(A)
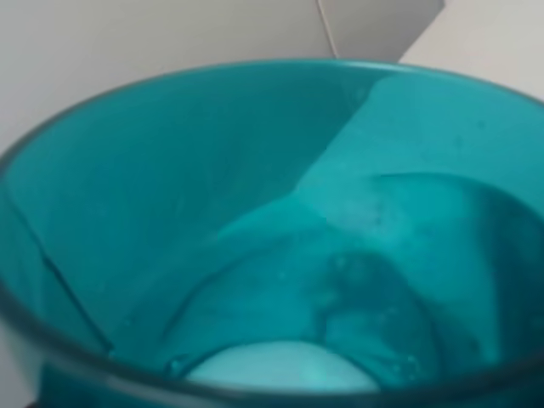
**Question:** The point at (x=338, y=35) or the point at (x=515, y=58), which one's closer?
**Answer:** The point at (x=515, y=58).

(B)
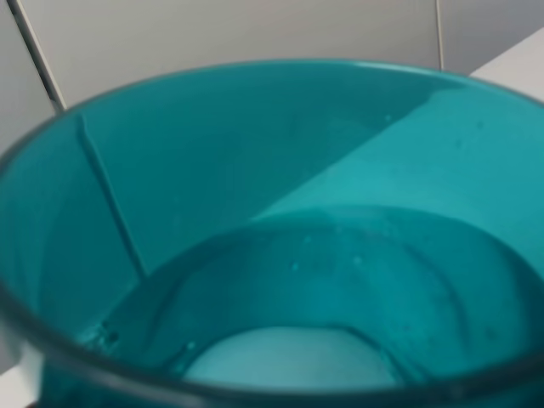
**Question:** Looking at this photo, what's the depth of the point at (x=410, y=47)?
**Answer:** 581 mm.

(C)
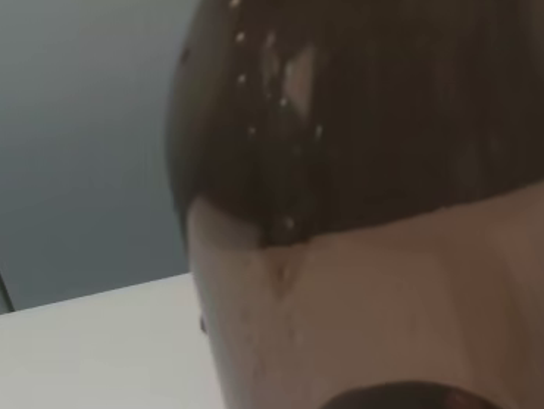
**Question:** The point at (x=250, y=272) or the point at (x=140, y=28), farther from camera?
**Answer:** The point at (x=140, y=28).

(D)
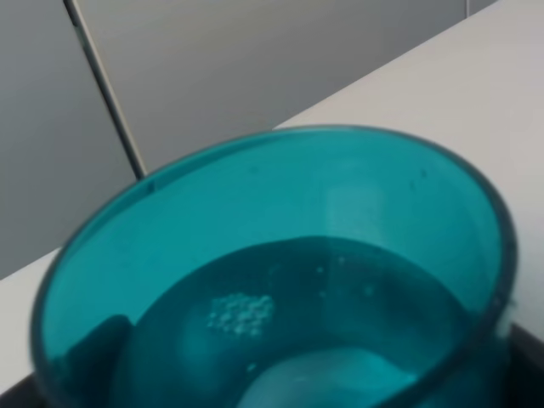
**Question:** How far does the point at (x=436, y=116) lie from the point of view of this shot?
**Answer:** 300 mm.

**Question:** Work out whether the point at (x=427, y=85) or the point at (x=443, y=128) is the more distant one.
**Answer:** The point at (x=427, y=85).

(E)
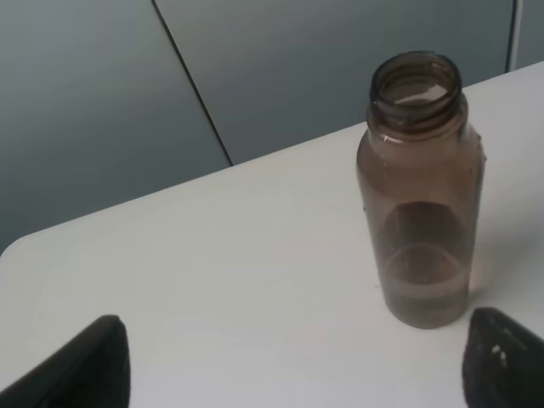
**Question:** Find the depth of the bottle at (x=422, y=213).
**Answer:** 271 mm.

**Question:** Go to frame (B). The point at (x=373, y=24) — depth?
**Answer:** 544 mm.

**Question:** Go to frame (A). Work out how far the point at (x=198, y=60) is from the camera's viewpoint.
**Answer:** 510 mm.

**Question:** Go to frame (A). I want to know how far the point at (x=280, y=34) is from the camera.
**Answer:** 566 mm.

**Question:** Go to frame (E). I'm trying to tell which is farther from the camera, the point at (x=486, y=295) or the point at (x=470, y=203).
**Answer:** The point at (x=486, y=295).

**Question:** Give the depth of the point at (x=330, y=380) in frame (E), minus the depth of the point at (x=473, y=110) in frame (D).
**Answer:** 73 mm.

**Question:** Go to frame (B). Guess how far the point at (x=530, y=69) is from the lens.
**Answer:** 473 mm.

